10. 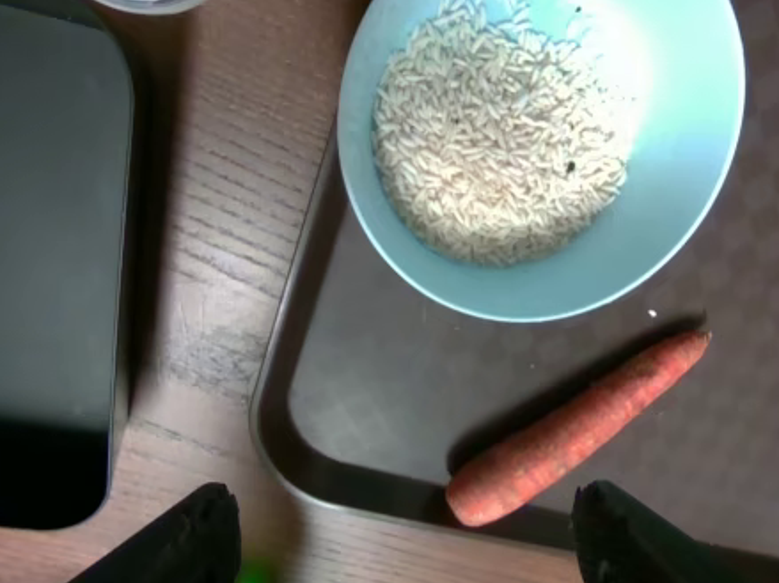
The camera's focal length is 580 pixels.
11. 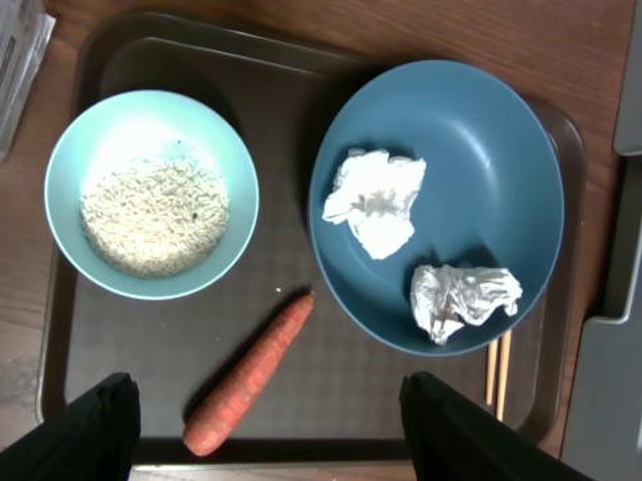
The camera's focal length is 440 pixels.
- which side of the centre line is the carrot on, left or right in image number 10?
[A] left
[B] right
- B
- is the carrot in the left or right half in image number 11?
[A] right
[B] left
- B
